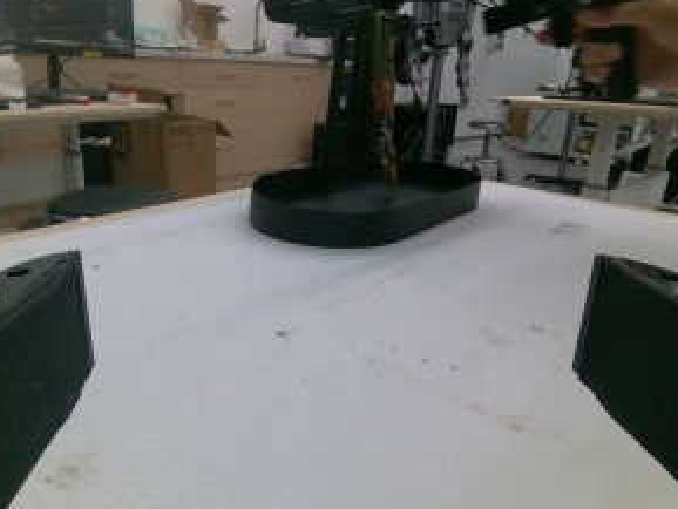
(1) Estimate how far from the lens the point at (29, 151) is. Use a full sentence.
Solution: The point at (29, 151) lies at roughly 178 centimeters from the camera.
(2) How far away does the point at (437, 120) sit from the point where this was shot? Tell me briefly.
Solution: The point at (437, 120) sits 379 centimeters from the camera.
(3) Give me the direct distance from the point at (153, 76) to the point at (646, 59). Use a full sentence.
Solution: The direct distance between the point at (153, 76) and the point at (646, 59) works out to 257 centimeters.
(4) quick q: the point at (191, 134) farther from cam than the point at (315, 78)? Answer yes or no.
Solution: No.
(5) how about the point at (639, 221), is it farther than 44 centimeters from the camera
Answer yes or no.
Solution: Yes.
